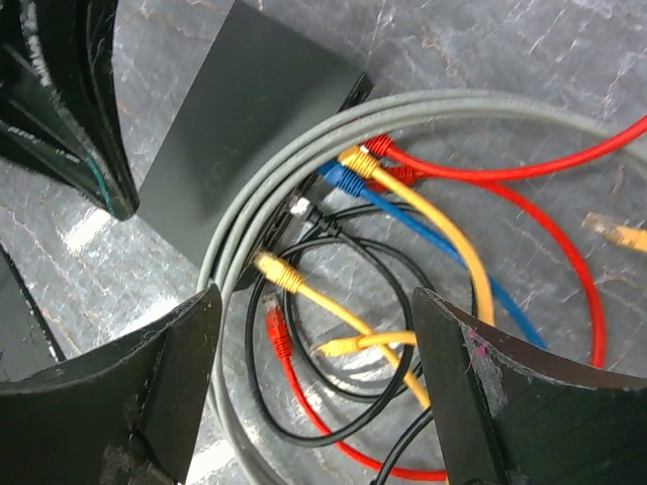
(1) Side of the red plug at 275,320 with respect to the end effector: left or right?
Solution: left
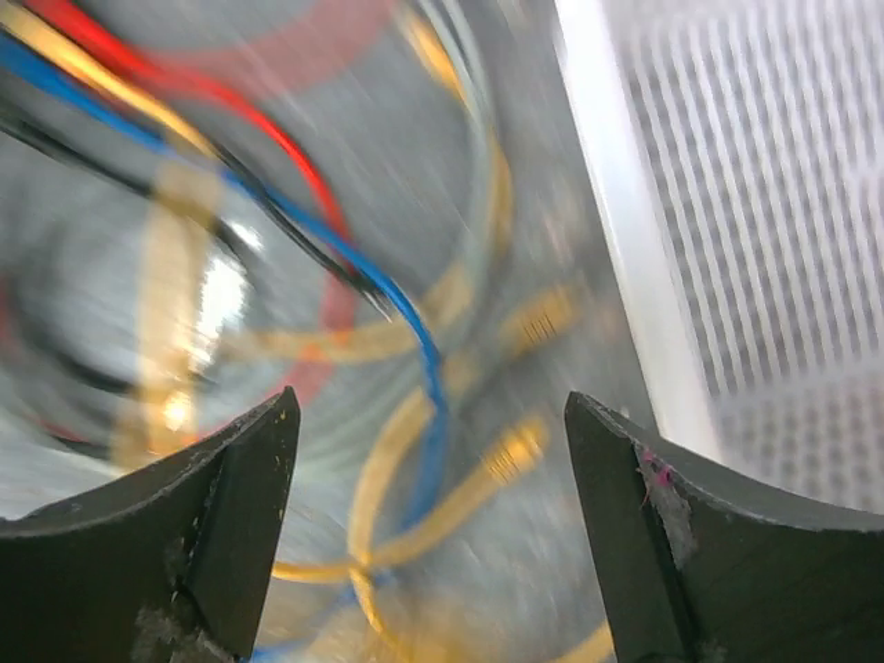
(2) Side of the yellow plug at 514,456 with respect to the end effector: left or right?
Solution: right
